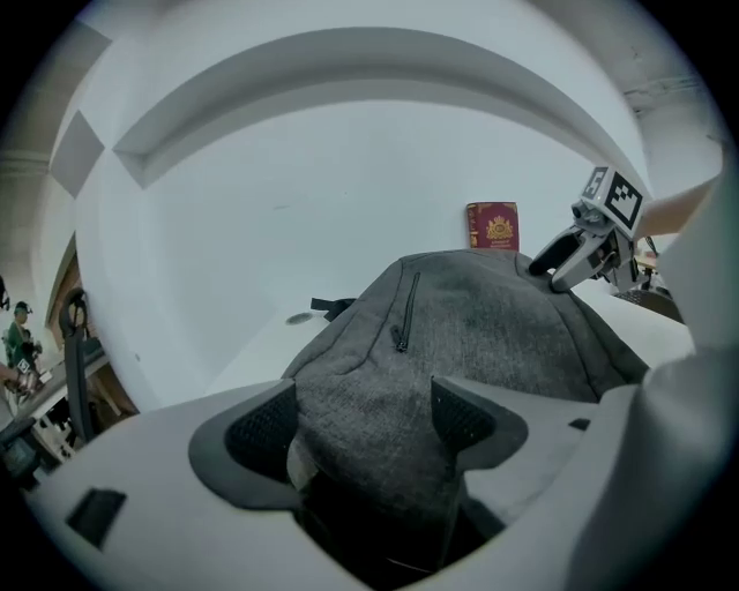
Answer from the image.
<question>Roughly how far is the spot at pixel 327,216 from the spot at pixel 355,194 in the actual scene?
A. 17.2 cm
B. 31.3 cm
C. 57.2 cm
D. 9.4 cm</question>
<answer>D.</answer>
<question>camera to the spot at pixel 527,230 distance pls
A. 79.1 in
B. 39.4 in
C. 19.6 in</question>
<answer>C.</answer>
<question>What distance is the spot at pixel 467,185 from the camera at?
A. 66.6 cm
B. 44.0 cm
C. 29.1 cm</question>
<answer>B.</answer>
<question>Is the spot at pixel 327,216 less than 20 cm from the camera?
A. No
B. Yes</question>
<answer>A.</answer>
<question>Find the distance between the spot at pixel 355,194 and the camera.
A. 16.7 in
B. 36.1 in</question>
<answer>A.</answer>
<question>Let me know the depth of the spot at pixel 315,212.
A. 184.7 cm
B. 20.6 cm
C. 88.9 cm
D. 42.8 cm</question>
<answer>D.</answer>
